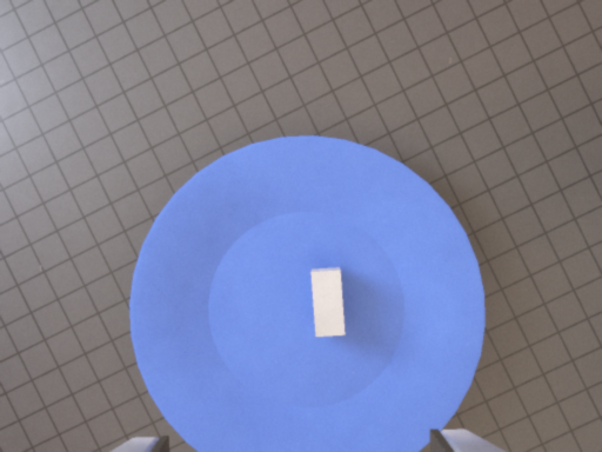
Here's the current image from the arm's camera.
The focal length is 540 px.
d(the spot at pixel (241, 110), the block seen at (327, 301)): 162 millimetres
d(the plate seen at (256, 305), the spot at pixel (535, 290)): 215 millimetres
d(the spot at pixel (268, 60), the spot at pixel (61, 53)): 164 millimetres
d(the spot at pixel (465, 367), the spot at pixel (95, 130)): 337 millimetres
